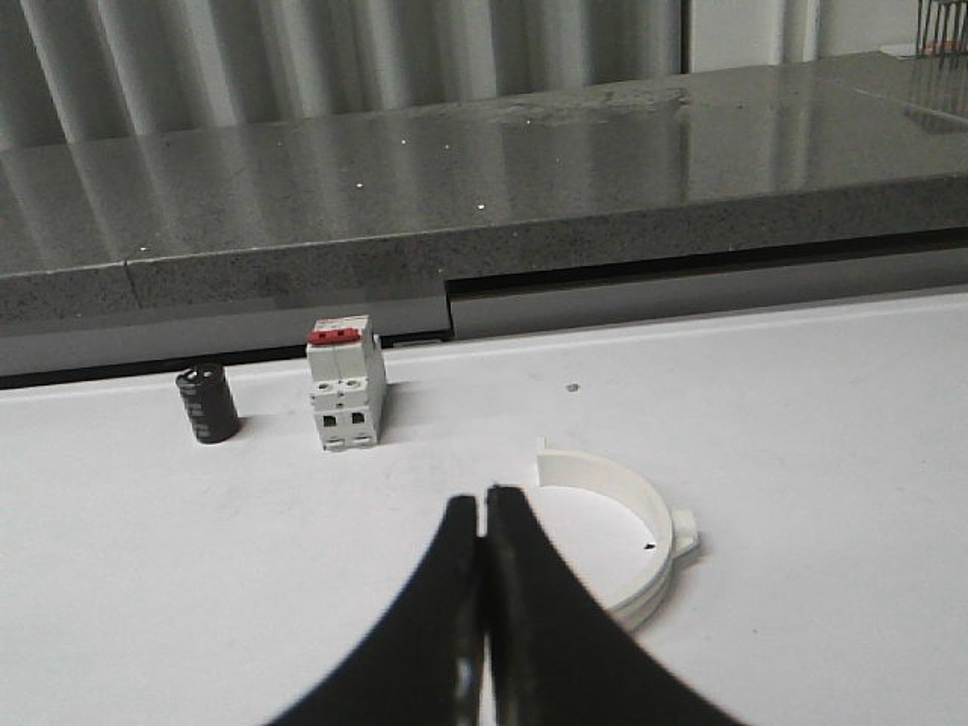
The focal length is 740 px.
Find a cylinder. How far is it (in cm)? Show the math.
Location: (203, 386)
Opposite edges: (196, 367), (223, 441)
Apparent span = √((223 − 196)² + (441 − 367)²) = 79 px
Physical span ≈ 5.2 cm
Depth = focal length × physical span / apparent span = 740 × 5.2 / 79 = 48.7 cm
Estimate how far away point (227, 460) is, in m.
0.48
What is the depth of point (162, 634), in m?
0.35
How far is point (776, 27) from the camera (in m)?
1.04
